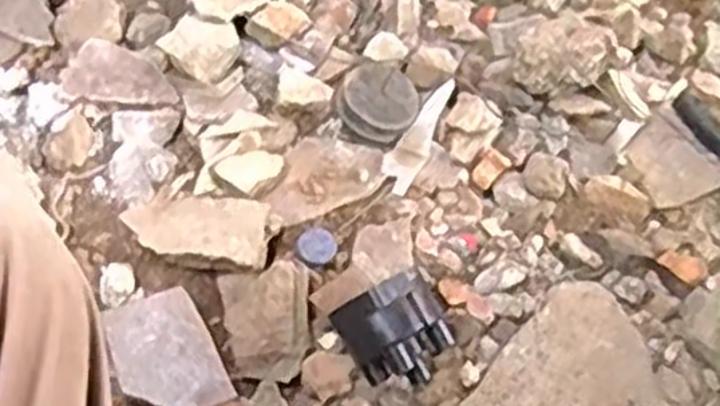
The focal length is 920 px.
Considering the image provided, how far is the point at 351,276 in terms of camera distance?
0.702 meters

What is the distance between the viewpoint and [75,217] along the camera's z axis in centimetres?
71.0

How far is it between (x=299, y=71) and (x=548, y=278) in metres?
0.273

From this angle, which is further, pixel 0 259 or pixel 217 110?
pixel 217 110

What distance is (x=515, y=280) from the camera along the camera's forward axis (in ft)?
2.330

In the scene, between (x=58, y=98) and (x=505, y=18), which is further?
(x=505, y=18)

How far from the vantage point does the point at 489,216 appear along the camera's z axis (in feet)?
2.427

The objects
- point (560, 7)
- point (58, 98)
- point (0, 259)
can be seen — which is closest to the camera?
point (0, 259)

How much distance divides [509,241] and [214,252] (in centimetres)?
23.0

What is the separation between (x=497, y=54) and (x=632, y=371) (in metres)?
0.309

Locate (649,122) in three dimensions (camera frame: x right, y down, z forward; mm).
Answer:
(248, -69, 786)

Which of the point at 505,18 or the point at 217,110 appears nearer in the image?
the point at 217,110

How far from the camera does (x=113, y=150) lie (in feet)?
2.425

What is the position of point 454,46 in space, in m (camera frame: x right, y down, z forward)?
(0.085, -0.141, 0.825)

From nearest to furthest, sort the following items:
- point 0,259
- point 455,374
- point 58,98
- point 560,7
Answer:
1. point 0,259
2. point 455,374
3. point 58,98
4. point 560,7

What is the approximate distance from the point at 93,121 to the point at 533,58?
363mm

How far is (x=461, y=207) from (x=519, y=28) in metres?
0.192

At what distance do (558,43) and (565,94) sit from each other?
4.4 centimetres

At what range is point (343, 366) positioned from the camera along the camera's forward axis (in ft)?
2.146

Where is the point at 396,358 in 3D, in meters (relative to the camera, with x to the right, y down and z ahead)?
(0.025, 0.103, 0.616)

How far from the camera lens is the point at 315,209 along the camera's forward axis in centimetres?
72.6

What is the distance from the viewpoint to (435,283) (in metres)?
0.710

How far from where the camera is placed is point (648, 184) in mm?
762
